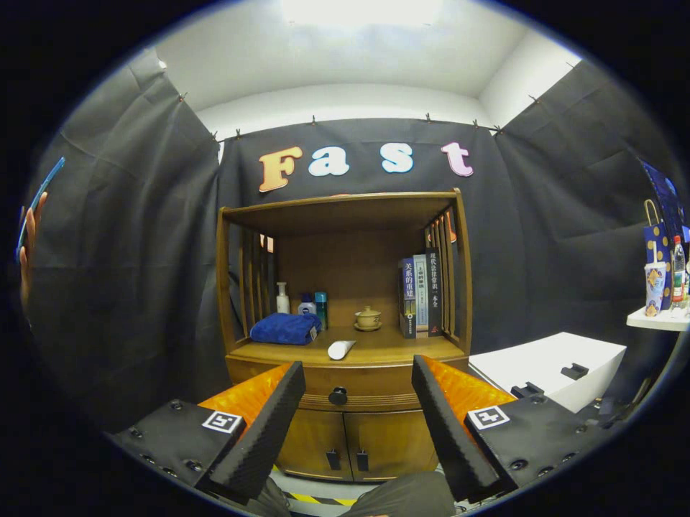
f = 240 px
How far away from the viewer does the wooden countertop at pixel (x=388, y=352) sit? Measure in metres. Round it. 0.52
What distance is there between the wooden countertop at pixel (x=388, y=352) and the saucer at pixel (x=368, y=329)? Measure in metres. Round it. 0.22
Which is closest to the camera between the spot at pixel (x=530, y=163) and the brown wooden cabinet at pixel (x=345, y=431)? brown wooden cabinet at pixel (x=345, y=431)
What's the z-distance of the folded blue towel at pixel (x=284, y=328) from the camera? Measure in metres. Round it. 0.62
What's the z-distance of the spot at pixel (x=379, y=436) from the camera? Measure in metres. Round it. 0.42
